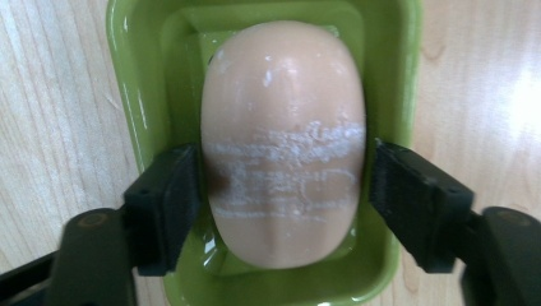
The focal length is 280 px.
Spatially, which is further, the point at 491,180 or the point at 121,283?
the point at 491,180

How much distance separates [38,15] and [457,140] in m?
0.186

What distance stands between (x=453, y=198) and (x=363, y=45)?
2.51 inches

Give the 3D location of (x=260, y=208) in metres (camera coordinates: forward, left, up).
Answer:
(0.082, 0.003, -0.016)

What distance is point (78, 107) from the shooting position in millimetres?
111

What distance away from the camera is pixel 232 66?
73 mm

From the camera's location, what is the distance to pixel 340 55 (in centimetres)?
7.7

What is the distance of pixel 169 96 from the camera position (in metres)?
0.097

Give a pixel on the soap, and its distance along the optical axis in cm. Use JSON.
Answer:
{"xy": [283, 139], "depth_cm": 7.5}

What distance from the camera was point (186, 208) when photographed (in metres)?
0.077

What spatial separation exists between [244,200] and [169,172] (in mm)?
23

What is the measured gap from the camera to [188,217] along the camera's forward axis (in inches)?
3.07

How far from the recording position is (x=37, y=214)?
0.397 feet

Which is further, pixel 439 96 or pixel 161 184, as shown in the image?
pixel 439 96

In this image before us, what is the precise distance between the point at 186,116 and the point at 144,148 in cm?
2.0

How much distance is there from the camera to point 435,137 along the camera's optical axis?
0.134 meters

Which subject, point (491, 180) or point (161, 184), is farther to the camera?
point (491, 180)

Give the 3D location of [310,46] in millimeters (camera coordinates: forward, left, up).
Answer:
(73, -11, 28)
